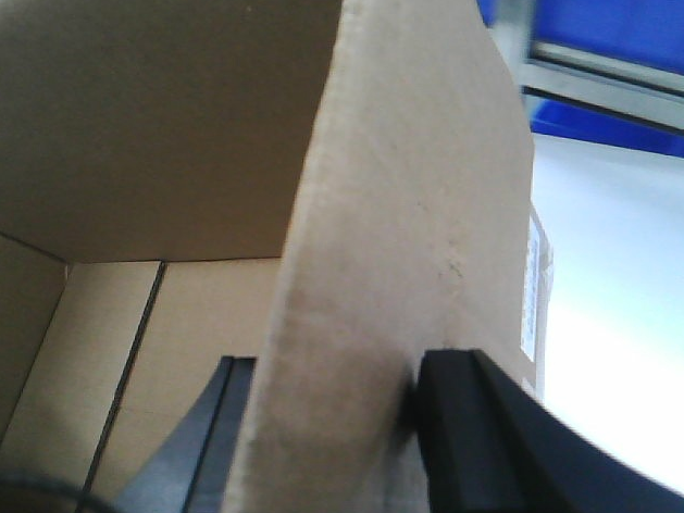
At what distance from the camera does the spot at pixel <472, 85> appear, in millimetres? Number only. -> 149
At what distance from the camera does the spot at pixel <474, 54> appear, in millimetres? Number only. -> 151
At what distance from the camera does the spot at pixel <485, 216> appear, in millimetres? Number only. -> 161
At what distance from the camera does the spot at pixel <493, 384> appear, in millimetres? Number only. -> 88
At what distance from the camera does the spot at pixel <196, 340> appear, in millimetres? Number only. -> 385
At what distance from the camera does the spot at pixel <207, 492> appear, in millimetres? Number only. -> 72
